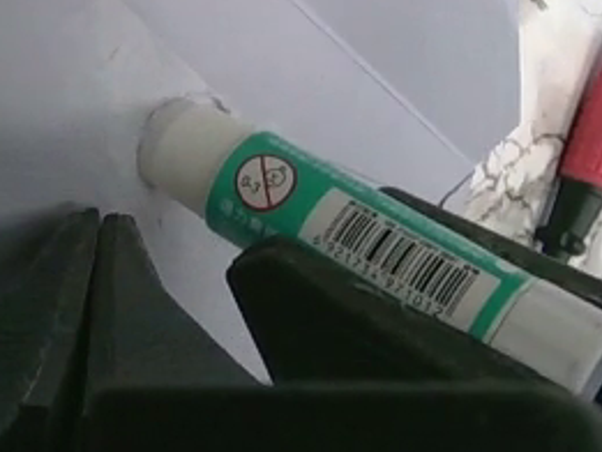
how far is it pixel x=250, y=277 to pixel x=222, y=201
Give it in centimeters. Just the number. 1.5
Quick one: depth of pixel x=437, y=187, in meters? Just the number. 0.262
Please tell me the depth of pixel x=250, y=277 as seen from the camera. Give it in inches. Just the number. 5.5
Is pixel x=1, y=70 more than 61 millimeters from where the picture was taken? Yes.
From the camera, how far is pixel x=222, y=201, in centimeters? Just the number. 14.6
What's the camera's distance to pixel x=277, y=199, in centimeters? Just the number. 14.2
